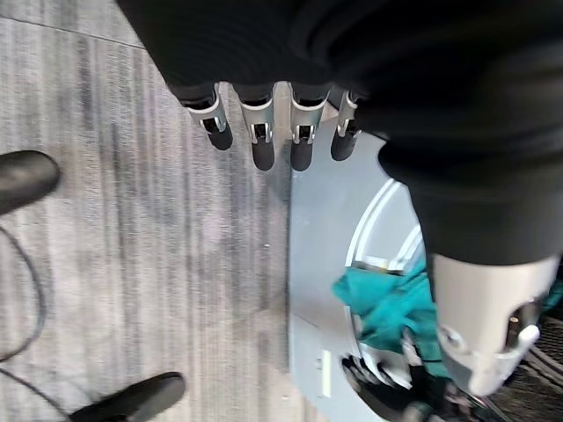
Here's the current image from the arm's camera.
Prompt: From the camera's point of view, is pixel <129, 265> or pixel <259, 142> farther away?
Response: pixel <129, 265>

Prompt: Is it pixel <9, 82> or pixel <239, 324> that's closer to the camera?
Response: pixel <9, 82>

Prompt: Hey, which is nearer the camera, pixel <106, 377> or pixel <249, 107>?
Response: pixel <249, 107>

Prompt: Next, the distance between pixel <259, 142> and pixel <106, 377>. No need to be exact.
Response: around 47 centimetres

Prompt: Pixel <239, 324> to pixel <9, 82>, how far? No need to be exact.
Response: around 50 centimetres

Prompt: how far between pixel <249, 107> and pixel <129, 265>
No need to be exact.
Response: around 40 centimetres

